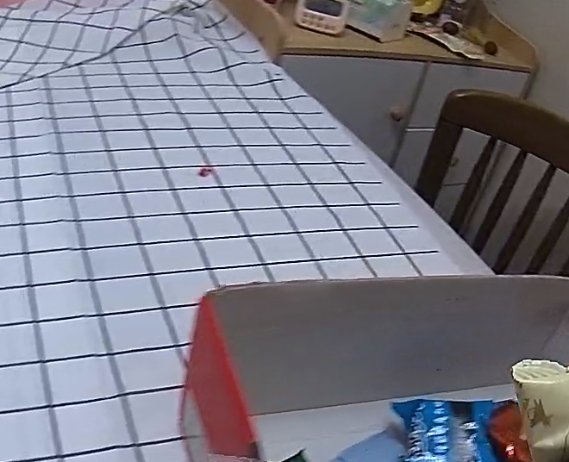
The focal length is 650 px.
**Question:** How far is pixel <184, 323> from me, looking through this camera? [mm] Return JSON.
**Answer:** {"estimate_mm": 468}

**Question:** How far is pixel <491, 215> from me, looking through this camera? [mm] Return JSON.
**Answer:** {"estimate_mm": 1089}

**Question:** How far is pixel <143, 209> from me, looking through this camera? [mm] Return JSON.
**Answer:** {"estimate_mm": 573}

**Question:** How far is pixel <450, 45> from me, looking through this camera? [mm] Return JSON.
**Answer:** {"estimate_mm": 1123}

